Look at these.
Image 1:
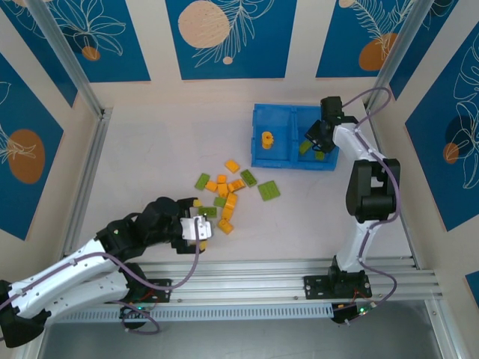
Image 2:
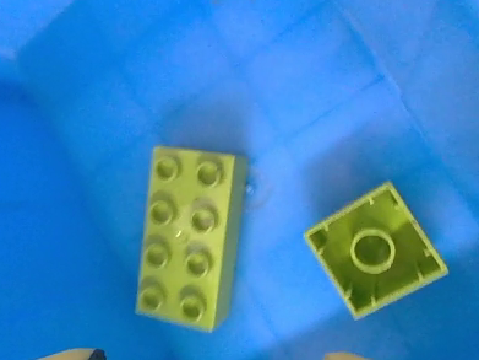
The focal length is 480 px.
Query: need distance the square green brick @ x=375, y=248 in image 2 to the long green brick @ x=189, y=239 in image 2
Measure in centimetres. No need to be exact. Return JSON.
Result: {"value_cm": 7}
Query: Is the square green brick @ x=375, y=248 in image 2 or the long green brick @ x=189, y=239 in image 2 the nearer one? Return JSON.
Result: {"value": "square green brick"}
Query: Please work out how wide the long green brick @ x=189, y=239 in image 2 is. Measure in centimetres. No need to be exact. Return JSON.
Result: {"value_cm": 4}
